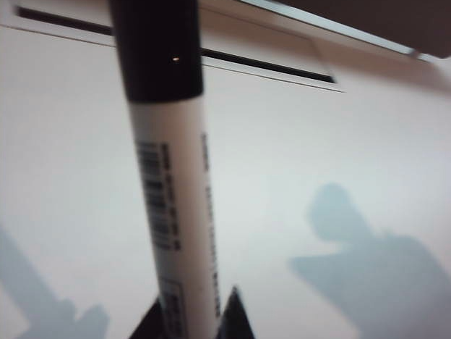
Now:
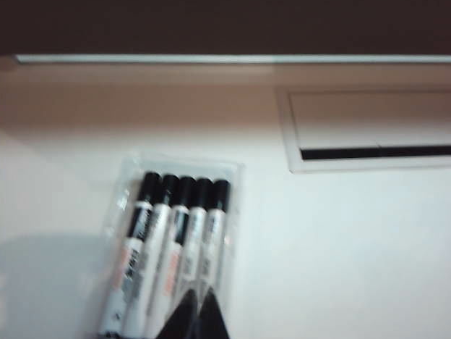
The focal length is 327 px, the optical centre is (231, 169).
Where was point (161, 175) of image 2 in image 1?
out of view
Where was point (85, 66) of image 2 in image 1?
out of view
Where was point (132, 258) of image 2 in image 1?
out of view
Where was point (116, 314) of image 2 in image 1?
out of view
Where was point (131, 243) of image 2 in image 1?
out of view
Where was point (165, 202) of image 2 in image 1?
out of view
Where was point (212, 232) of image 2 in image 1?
out of view
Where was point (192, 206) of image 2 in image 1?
out of view
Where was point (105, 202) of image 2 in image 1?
out of view
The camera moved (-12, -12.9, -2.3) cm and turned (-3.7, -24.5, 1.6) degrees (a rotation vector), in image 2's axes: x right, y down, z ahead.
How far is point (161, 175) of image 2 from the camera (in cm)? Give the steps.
Match in image 1: out of view, so can't triangulate
Depth by eye ~ 30.2 cm
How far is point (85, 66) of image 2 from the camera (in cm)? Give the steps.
Match in image 1: out of view, so can't triangulate
Depth by eye ~ 37.4 cm
